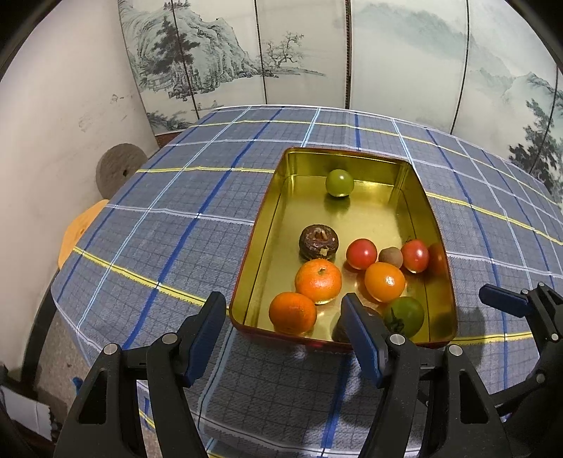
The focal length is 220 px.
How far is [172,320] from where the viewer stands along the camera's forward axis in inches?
7.33

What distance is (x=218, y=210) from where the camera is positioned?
0.915 feet

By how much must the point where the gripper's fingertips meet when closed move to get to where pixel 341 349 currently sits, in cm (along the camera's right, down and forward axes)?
(4.2, 4.2, 0.1)

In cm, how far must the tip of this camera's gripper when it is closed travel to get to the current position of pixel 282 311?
3.0

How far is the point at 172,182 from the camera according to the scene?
1.106 ft

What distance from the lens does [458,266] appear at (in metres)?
0.195

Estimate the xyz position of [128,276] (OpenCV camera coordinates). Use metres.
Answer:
(-0.194, 0.048, 0.220)

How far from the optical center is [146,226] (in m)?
0.274

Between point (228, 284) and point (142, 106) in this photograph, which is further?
point (142, 106)

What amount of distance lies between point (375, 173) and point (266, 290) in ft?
0.707

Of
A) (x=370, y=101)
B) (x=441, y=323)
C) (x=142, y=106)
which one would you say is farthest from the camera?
(x=142, y=106)

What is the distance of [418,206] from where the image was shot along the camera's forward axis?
216 mm

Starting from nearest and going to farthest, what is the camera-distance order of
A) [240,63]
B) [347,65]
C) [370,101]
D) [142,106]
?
1. [347,65]
2. [370,101]
3. [240,63]
4. [142,106]

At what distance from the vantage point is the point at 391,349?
67mm

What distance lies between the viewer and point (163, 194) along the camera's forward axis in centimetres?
31.7

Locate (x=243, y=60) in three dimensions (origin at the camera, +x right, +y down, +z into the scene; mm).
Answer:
(-204, -950, 850)

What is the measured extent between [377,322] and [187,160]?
0.421 meters

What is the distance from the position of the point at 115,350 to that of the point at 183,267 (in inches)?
6.86

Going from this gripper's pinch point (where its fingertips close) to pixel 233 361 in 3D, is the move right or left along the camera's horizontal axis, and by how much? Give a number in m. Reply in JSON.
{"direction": "left", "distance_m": 0.041}

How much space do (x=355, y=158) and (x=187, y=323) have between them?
272mm

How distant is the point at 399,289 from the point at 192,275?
0.677 feet

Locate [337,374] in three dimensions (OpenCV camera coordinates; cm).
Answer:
(4.6, 11.2, 14.8)

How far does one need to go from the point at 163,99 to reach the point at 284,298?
1612mm

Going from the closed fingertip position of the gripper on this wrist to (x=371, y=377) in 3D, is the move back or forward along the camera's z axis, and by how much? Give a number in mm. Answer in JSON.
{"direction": "back", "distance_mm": 66}

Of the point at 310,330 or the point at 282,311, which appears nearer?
the point at 282,311

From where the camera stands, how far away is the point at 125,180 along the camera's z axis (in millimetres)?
1215
